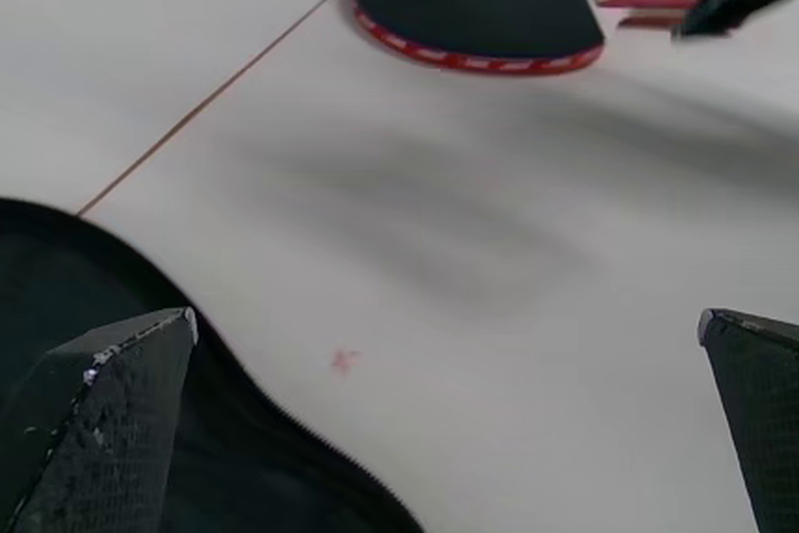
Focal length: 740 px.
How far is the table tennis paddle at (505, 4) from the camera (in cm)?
45.1
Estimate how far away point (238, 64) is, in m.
0.388
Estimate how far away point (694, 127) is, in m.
0.393
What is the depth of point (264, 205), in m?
0.317
